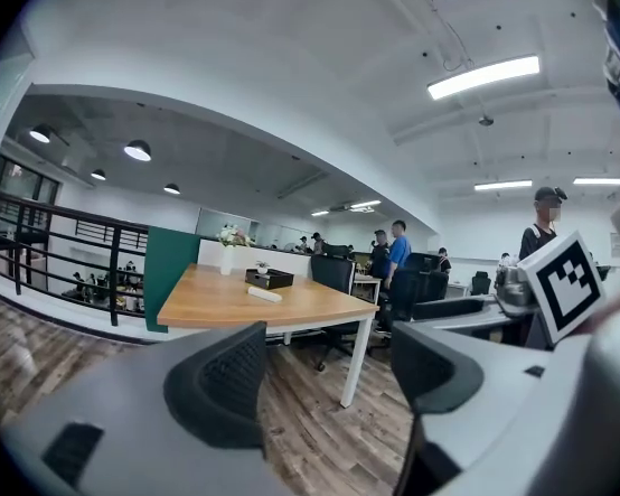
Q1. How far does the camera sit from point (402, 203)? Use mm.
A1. 2941 millimeters.

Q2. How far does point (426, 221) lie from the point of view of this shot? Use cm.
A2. I'd estimate 362.5 centimeters.

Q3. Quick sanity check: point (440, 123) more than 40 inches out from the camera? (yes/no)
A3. Yes.

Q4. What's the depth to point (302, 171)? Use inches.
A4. Its depth is about 180.7 inches.

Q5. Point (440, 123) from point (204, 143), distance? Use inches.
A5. About 203.2 inches, straight-line.

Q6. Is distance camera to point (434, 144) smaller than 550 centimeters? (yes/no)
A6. Yes.

